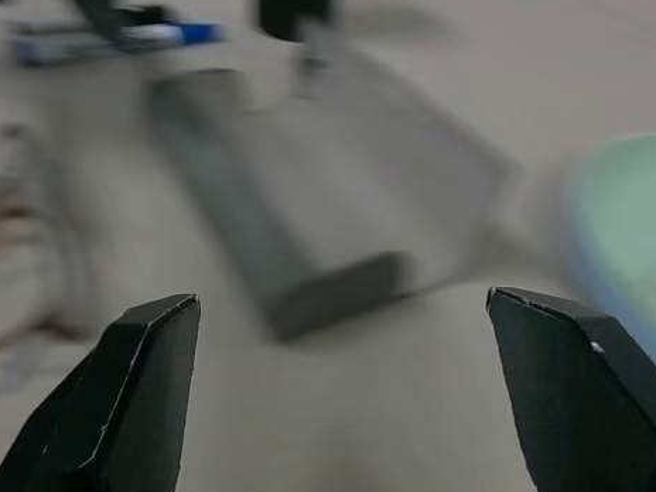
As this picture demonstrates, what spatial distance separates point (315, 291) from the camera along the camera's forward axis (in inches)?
7.01

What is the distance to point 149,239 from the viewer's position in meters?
0.218

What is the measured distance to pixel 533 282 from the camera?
22.6 cm

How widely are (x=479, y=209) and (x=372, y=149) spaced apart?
7.1 centimetres

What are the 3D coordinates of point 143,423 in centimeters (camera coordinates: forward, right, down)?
(6.8, -2.3, 2.3)

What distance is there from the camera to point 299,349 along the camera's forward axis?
18.8 cm

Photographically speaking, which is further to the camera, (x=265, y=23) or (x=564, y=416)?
(x=265, y=23)

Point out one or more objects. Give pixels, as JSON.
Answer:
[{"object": "blue-capped marker", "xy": [102, 45]}]

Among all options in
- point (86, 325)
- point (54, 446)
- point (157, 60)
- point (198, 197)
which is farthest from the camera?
point (157, 60)

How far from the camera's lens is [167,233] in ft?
0.729

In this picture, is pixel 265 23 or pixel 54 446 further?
pixel 265 23

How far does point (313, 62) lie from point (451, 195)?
110 millimetres

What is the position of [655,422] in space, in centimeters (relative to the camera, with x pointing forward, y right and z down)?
(6.5, 3.6, 2.0)

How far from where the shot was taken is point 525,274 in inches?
9.00

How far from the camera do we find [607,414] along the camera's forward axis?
70 millimetres

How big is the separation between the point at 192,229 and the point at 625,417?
18.4cm

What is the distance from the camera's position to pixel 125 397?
2.55 inches

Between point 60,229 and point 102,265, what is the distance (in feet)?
0.092
